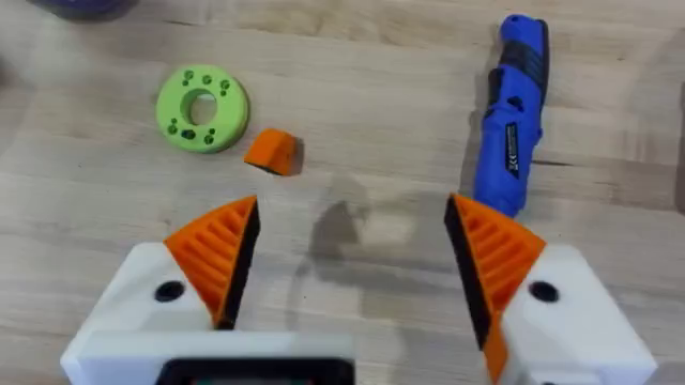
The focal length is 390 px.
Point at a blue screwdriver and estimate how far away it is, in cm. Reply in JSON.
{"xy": [514, 118], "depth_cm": 35.4}
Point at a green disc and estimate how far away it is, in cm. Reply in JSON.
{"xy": [203, 104], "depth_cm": 40.8}
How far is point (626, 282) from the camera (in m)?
0.379
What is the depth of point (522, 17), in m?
0.367
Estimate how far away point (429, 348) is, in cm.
38.3
